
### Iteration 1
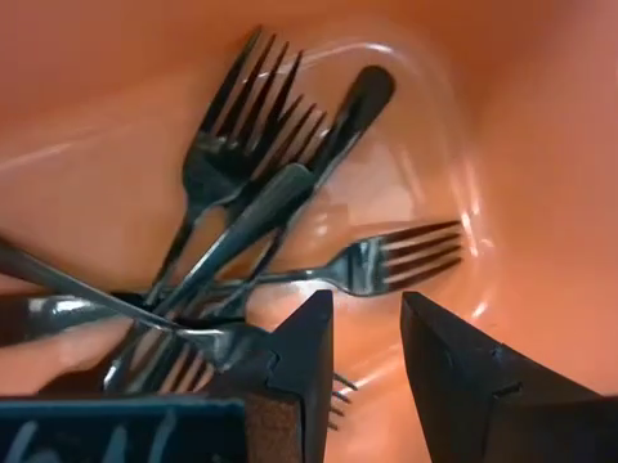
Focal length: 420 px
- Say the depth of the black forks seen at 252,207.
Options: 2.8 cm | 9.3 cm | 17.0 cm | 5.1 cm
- 17.0 cm
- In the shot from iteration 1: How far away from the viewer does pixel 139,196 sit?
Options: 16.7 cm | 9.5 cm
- 16.7 cm

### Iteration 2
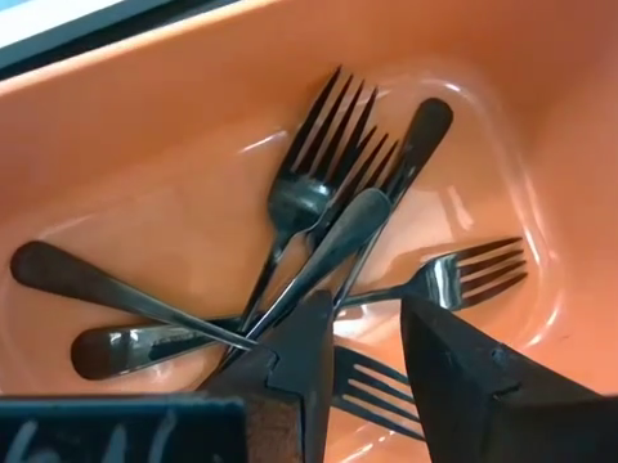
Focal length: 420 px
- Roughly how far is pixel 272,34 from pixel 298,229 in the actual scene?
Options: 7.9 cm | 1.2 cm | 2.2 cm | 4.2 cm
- 7.9 cm

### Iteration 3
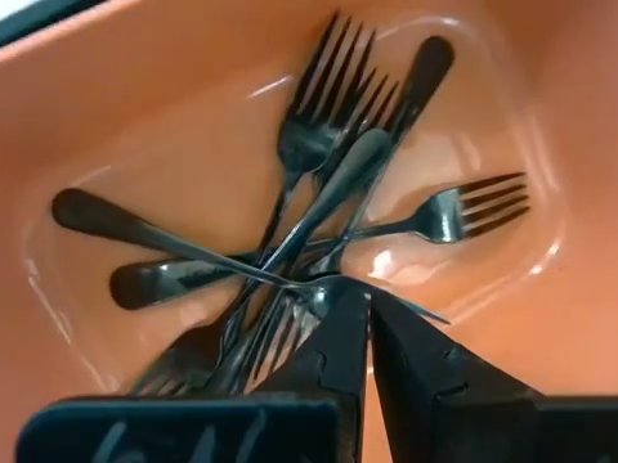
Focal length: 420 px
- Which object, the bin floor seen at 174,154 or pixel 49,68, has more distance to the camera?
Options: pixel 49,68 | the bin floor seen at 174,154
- the bin floor seen at 174,154
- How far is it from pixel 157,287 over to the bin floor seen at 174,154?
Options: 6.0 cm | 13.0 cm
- 6.0 cm

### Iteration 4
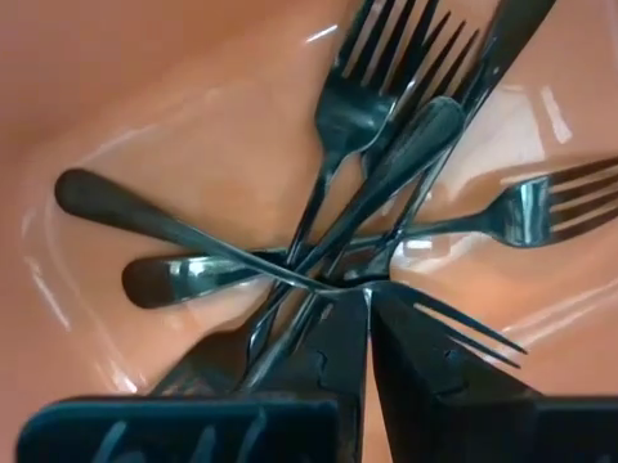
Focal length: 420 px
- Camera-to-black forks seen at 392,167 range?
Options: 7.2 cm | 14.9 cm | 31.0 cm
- 14.9 cm
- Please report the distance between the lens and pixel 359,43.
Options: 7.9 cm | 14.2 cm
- 14.2 cm
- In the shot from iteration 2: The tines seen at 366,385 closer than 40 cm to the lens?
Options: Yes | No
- Yes
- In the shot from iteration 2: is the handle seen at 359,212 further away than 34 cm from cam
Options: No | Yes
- No
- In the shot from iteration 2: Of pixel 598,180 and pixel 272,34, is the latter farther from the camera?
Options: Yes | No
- No
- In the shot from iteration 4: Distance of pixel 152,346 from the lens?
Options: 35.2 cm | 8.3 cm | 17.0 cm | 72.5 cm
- 17.0 cm
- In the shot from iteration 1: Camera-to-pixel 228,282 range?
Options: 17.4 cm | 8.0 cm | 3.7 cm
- 17.4 cm
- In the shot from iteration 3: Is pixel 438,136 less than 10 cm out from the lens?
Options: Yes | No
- No
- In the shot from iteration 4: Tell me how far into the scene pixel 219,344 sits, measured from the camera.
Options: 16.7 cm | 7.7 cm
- 16.7 cm
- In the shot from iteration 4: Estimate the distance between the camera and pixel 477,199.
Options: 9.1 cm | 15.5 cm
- 15.5 cm
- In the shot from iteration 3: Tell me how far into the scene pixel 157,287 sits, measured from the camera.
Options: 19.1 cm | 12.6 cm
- 19.1 cm
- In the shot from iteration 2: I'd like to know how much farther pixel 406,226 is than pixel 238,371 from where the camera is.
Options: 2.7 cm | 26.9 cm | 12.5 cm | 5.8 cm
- 12.5 cm
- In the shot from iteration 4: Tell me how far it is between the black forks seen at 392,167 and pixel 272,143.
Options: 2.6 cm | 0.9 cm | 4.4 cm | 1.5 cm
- 4.4 cm
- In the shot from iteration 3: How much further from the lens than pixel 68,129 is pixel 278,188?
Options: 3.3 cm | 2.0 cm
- 3.3 cm
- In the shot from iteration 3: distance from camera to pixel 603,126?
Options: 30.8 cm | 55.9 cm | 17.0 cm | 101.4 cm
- 17.0 cm
